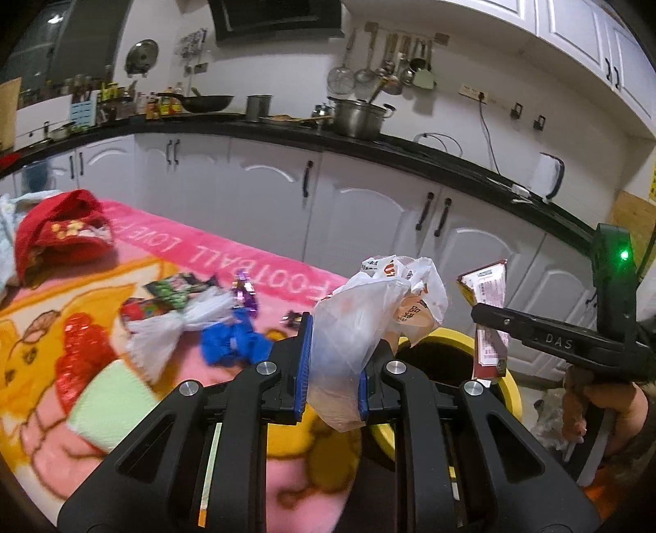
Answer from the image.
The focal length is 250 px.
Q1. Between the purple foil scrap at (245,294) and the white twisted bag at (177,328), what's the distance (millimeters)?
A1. Approximately 104 mm

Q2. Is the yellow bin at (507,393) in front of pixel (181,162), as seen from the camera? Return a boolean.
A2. True

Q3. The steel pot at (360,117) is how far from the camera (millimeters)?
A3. Approximately 928 mm

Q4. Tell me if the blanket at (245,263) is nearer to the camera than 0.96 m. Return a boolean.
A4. True

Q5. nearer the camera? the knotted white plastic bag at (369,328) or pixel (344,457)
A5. The knotted white plastic bag at (369,328)

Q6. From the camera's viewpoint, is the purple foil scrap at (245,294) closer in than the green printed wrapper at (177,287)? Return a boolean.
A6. False

